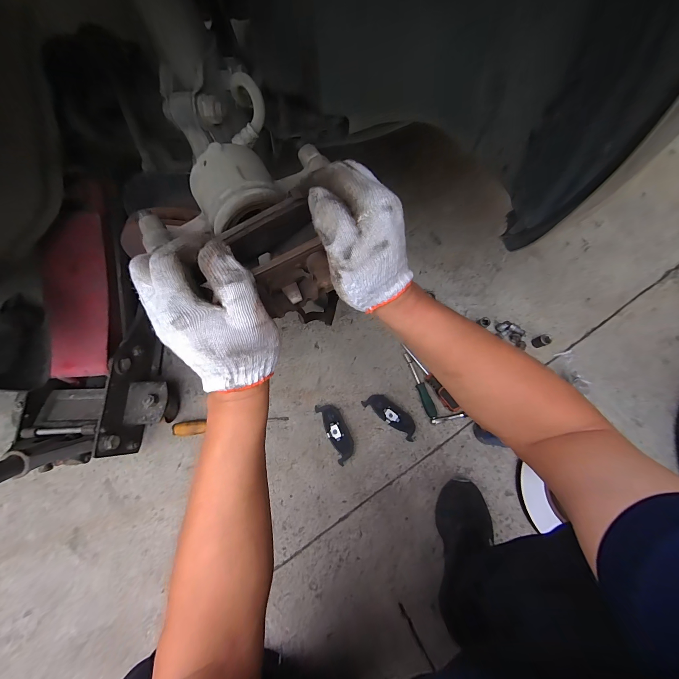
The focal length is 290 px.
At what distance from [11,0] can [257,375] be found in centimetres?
53.7

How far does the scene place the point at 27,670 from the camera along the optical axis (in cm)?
58.2

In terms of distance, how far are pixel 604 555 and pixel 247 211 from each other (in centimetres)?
36.7

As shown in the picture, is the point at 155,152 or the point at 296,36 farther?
the point at 155,152

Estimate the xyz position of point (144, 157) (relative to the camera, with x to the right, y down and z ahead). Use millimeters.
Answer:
(-318, -297, 481)

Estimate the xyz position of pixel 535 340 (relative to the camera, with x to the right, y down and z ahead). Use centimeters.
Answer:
(49.6, 0.3, 74.4)

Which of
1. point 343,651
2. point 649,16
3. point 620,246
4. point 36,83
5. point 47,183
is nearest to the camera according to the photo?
point 649,16

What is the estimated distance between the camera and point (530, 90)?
0.37m

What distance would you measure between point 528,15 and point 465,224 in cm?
54.5

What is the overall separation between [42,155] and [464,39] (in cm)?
65.0

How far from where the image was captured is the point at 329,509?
649mm

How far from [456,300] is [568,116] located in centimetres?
48.4

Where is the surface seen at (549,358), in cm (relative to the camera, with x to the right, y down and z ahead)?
(53.0, 4.7, 74.6)

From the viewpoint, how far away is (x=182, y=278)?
0.22 meters

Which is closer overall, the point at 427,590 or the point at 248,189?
the point at 248,189

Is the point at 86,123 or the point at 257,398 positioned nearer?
the point at 257,398

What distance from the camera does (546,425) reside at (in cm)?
28.5

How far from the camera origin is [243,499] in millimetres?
257

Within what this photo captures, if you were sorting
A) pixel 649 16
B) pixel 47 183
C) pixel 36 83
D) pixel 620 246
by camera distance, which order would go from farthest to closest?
pixel 620 246
pixel 47 183
pixel 36 83
pixel 649 16

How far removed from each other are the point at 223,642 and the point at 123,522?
567 millimetres

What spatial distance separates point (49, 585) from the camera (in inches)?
24.29

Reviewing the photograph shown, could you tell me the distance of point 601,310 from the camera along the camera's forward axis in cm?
78.0

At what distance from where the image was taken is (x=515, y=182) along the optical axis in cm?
45.2
